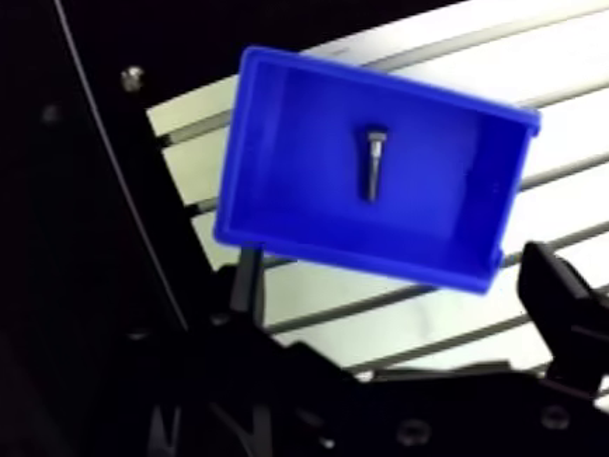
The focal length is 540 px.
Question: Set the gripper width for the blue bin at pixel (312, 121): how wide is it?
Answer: 0.099 metres

